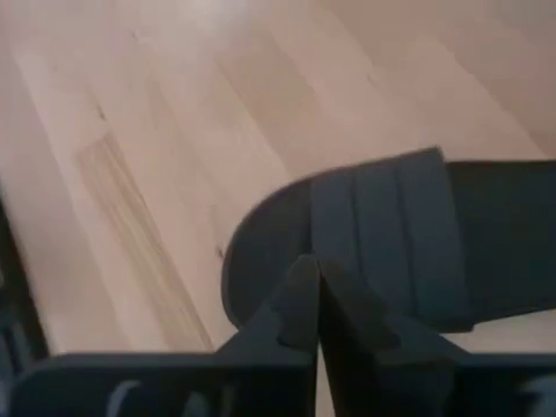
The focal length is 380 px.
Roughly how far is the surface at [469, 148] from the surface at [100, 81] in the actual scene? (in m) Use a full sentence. Measured point to point, the surface at [469, 148] and the surface at [100, 81] are 0.28 m apart.
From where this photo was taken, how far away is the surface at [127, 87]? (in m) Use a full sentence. The surface at [127, 87] sits 0.29 m from the camera.
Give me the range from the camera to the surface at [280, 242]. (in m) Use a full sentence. The z-distance from the camera to the surface at [280, 242] is 0.21 m.
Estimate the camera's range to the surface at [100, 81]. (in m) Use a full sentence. The camera depth at the surface at [100, 81] is 0.30 m.
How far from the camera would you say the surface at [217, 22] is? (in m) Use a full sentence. The surface at [217, 22] appears at a camera distance of 0.30 m.
